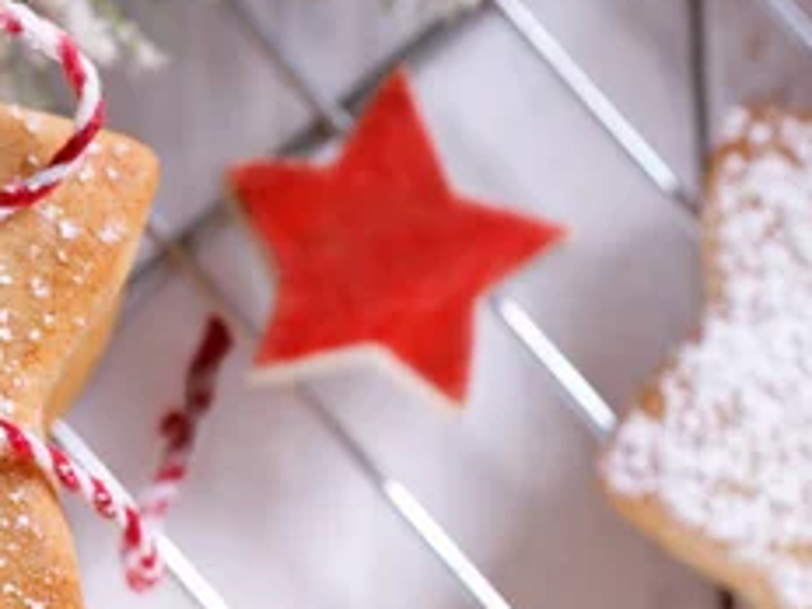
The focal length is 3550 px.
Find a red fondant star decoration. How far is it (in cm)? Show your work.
Pixel: (379, 250)
Opposite edges: (239, 166), (474, 313)
Size in the image = √((474 − 239)² + (313 − 166)²) = 277 px
Actual size ≈ 2.2 cm
Distance = focal length × actual size / size in the image = 3550 × 2.2 / 277 = 28.2 cm
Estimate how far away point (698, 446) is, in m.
0.280
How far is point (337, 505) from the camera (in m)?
0.293
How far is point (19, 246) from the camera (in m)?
0.255
